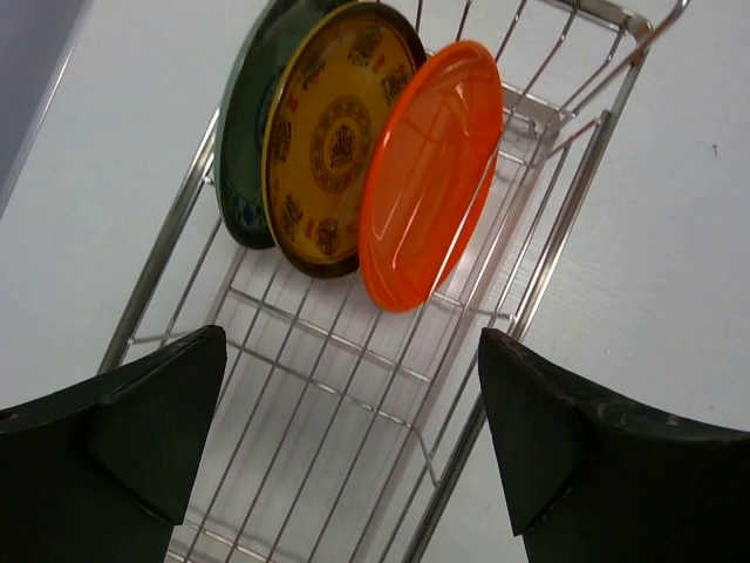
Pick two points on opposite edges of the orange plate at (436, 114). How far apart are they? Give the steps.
True size ≈ 14.0 cm
Edges: (385, 308), (474, 42)
Size in the image = √((474 - 385)² + (308 - 42)²) = 280 px
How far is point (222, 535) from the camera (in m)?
0.346
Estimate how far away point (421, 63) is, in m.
0.278
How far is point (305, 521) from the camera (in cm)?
34.5
